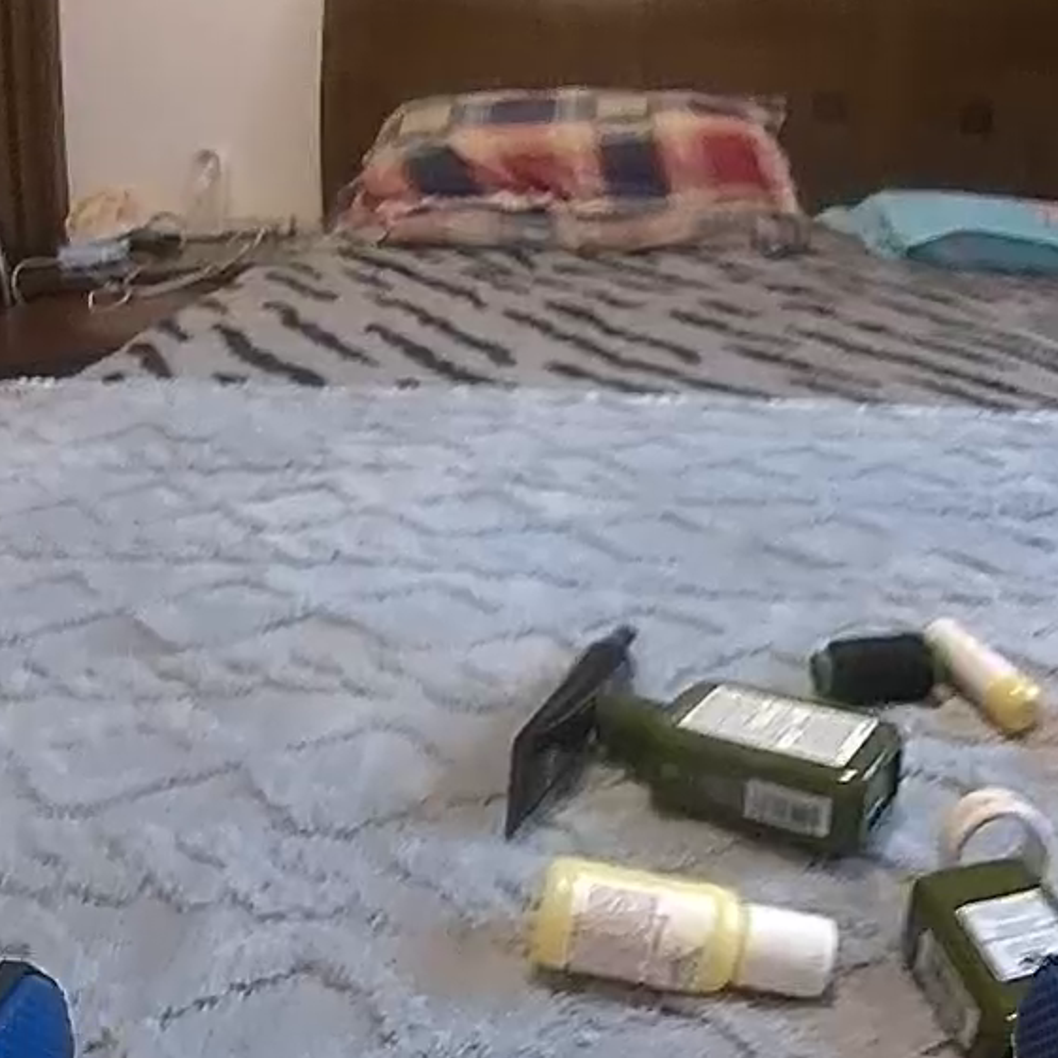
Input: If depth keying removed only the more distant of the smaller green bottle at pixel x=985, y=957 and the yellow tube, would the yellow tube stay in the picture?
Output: no
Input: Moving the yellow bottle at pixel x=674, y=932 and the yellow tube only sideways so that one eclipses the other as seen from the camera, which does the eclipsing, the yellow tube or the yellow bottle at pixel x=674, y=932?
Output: the yellow bottle
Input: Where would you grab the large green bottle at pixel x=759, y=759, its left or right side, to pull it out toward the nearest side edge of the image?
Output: right
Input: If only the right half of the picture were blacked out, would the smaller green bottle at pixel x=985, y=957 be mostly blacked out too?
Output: yes
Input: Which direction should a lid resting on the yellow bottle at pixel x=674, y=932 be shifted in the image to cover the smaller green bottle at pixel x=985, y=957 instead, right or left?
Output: right
